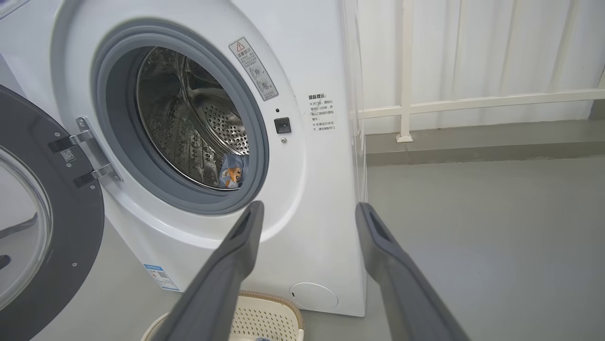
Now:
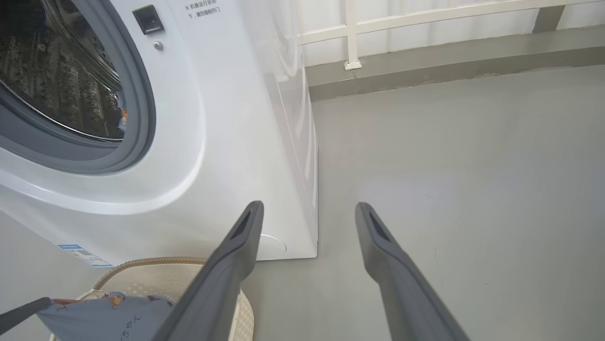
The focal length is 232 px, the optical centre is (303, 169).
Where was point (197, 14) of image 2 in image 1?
[319, 128]
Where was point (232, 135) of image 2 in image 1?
[319, 201]
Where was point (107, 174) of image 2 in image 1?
[211, 215]
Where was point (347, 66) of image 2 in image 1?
[398, 139]
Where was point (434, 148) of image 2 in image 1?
[485, 226]
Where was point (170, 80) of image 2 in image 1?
[284, 160]
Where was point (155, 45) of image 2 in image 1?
[281, 140]
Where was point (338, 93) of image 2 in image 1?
[389, 162]
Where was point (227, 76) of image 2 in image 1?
[327, 164]
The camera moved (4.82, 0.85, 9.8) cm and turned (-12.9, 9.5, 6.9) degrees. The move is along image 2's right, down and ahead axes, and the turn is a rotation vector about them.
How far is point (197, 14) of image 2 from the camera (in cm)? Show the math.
Match in image 1: (319, 128)
Lens distortion: small
With the camera's turn undone = (319, 128) rotated by (12.9, -9.5, -6.9) degrees = (271, 71)
Shift in x = 271 - 197 = 74 px
Pixels from centre = 271 - 303 = -32 px
Depth = (focal length * move right - pixels from centre * move ahead) / shift = (232 * 4.82 - (-32) * 9.8) / 74 = (1118.24 - (-313.6)) / 74 = 1431.84 / 74 = 19.3 cm
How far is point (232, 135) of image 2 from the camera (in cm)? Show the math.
Match in image 1: (319, 201)
Lens distortion: small
With the camera's turn undone = (319, 201) rotated by (12.9, -9.5, -6.9) degrees = (281, 149)
Shift in x = 281 - 232 = 49 px
Pixels from centre = 281 - 303 = -22 px
Depth = (focal length * move right - pixels from centre * move ahead) / shift = (232 * 4.82 - (-22) * 9.8) / 49 = (1118.24 - (-215.6)) / 49 = 1333.84 / 49 = 27.2 cm
